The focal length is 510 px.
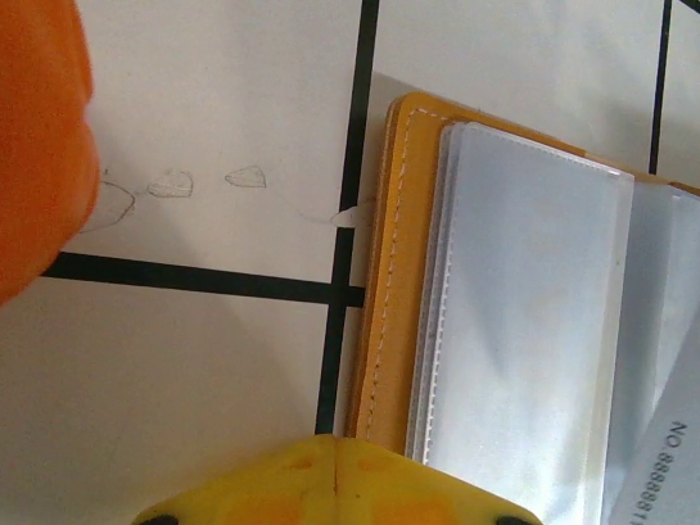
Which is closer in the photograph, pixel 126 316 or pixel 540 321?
pixel 126 316

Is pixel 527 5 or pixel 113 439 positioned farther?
pixel 527 5

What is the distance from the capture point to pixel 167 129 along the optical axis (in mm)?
81

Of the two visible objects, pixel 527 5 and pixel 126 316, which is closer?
pixel 126 316

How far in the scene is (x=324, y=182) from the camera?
96mm

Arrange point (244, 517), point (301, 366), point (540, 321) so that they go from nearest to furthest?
1. point (244, 517)
2. point (301, 366)
3. point (540, 321)

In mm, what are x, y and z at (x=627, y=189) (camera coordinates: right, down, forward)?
(70, -18, 131)

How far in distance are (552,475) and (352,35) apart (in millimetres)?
105

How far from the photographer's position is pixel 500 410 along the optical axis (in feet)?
0.35

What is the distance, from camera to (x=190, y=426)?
0.08 metres

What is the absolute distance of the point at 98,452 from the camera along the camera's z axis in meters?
0.07

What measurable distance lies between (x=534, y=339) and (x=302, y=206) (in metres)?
0.06

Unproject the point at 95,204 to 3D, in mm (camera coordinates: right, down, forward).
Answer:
(-39, -9, 75)

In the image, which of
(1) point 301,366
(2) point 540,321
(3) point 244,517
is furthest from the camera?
(2) point 540,321

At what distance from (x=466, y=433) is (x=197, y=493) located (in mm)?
57

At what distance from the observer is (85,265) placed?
0.245ft

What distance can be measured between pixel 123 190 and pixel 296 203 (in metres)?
0.03

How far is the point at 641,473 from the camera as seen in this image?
11.4 cm

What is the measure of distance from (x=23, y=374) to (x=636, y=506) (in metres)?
0.12

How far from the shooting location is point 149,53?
7.9 cm

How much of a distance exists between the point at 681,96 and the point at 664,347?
0.251 ft

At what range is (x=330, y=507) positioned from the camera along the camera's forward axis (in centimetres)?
6.5

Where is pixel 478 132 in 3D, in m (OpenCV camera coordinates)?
(0.026, -0.026, 0.106)
